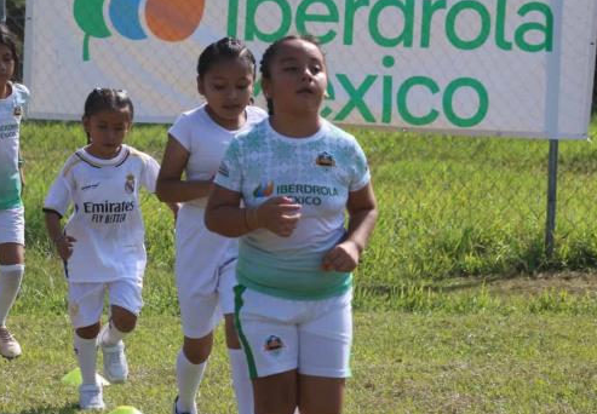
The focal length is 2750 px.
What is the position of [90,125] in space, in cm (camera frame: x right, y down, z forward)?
(-89, -35, 1178)

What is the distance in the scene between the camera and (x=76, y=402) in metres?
12.2

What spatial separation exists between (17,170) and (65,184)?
8.64 feet

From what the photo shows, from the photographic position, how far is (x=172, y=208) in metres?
11.2

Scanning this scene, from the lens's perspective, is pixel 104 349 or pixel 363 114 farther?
pixel 363 114

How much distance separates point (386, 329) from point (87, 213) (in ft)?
12.4

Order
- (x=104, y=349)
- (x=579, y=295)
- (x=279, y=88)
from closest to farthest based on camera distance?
(x=279, y=88), (x=104, y=349), (x=579, y=295)

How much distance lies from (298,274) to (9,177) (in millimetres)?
6209

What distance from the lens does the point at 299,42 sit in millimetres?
8390

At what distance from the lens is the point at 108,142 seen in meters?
11.8

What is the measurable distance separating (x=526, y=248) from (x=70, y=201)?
6.33 meters

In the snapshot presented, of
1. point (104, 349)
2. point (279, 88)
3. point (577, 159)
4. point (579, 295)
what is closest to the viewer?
point (279, 88)

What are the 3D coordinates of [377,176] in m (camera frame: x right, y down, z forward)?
(0.67, -0.26, 23.25)

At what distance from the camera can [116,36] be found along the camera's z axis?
57.3 ft

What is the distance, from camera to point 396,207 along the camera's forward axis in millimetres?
19729

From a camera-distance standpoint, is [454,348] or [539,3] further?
[539,3]

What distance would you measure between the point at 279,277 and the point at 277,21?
922 cm

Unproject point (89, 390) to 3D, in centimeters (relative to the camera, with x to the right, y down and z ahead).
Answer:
(-92, 80, 1200)

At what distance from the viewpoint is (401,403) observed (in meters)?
12.1

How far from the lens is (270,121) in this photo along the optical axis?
27.7 feet

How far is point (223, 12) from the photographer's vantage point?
17.5m

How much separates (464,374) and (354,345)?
1497 mm
